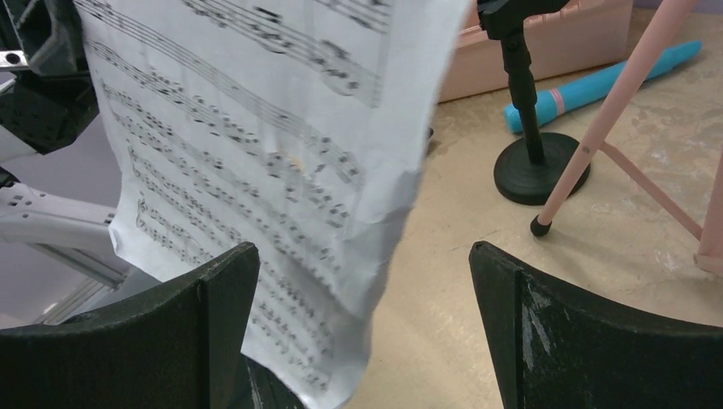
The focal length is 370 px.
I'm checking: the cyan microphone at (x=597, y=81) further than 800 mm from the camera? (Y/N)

N

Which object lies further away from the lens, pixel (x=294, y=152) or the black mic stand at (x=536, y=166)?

the black mic stand at (x=536, y=166)

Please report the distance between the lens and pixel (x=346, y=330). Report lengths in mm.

Approximately 152 mm.

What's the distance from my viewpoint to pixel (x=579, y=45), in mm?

I'd estimate 494 mm.

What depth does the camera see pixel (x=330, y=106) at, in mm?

Pixel (x=330, y=106) sits about 109 mm away.

